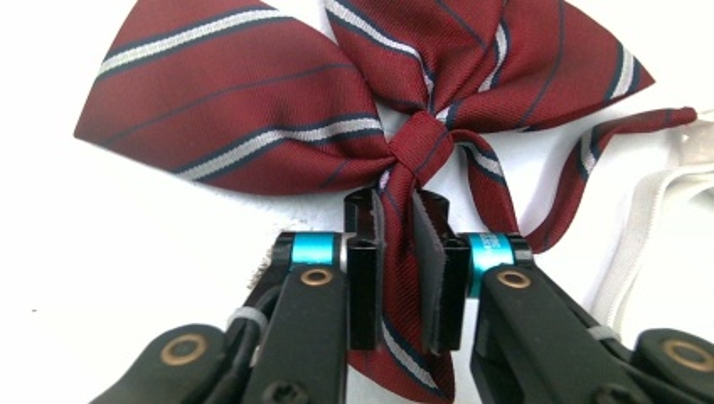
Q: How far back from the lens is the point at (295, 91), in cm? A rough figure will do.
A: 11 cm.
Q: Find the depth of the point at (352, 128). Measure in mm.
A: 95 mm.
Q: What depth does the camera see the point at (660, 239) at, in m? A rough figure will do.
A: 0.11 m.
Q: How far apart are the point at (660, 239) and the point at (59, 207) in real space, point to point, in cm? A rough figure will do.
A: 19 cm.
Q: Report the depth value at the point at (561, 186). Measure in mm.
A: 113 mm.
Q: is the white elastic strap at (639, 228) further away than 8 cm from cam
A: Yes.
